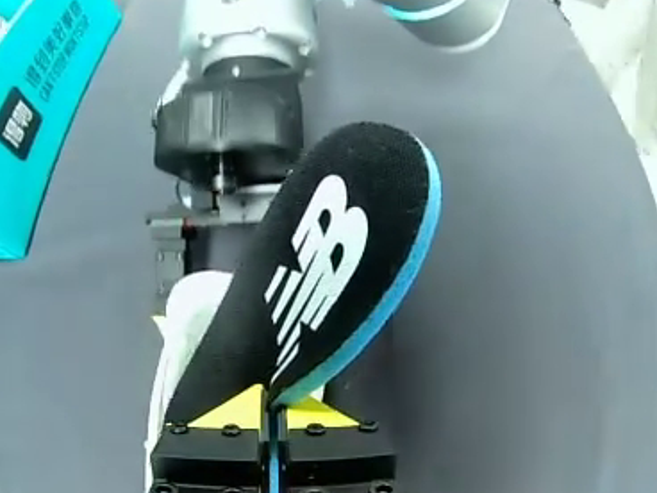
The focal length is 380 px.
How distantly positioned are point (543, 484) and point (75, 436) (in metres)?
0.366

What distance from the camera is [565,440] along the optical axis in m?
0.228

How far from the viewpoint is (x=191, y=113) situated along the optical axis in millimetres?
149

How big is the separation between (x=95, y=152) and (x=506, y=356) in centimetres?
40.5

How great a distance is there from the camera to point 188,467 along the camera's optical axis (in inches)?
2.73

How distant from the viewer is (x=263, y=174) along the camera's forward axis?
192 mm

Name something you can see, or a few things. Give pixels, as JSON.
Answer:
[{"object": "insole", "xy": [325, 261]}]

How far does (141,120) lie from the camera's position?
325 mm

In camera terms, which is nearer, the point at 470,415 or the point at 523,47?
the point at 470,415

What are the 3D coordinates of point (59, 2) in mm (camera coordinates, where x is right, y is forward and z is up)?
(-279, 266, 269)

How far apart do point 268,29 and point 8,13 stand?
1.652ft

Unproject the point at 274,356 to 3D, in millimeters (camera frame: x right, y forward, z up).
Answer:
(-15, 107, -32)

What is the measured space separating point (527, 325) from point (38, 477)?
41.5 centimetres

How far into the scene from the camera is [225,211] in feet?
0.721

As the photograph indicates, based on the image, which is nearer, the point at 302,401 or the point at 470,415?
the point at 302,401

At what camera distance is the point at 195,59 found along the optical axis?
0.204 meters

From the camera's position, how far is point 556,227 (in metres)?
0.292
